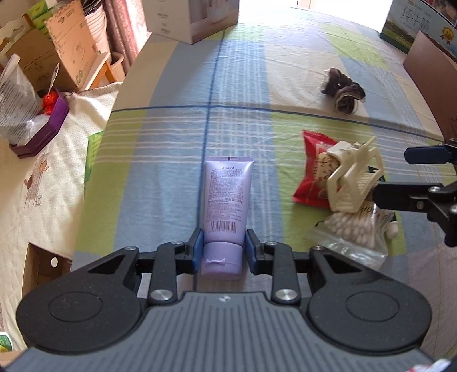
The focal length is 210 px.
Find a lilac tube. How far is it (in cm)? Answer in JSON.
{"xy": [228, 197], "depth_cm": 15.1}
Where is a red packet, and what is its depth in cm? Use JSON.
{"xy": [312, 169], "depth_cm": 17.5}
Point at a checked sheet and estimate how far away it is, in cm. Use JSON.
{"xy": [171, 160], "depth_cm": 20.1}
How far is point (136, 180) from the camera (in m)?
0.191
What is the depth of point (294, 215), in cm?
17.7
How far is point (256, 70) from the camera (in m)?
0.262
